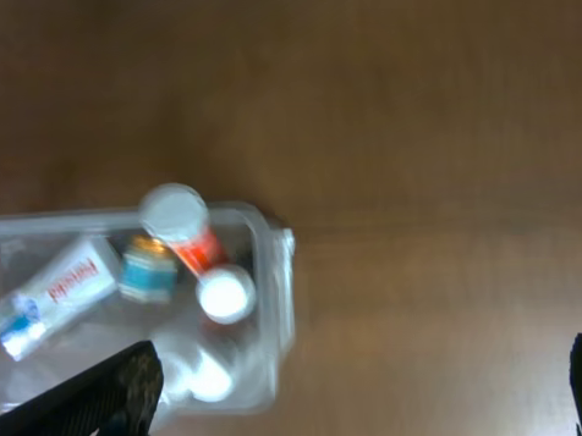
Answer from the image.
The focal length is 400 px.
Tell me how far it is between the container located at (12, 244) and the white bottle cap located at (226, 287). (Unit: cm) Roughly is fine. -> Approximately 29cm.
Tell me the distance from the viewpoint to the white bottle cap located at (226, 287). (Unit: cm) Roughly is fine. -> Close to 24cm.
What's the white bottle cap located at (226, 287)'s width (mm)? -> Looks like 33mm.
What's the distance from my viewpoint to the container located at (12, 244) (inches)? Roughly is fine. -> About 15in from the camera.
